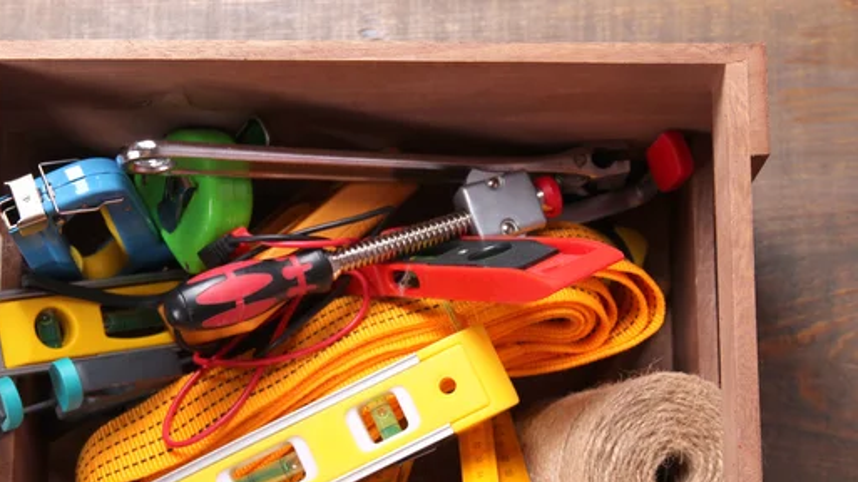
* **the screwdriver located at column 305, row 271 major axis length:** 19 cm
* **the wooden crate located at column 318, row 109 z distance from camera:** 90 cm
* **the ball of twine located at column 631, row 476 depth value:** 86 cm
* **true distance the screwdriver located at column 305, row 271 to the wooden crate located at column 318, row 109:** 8 cm
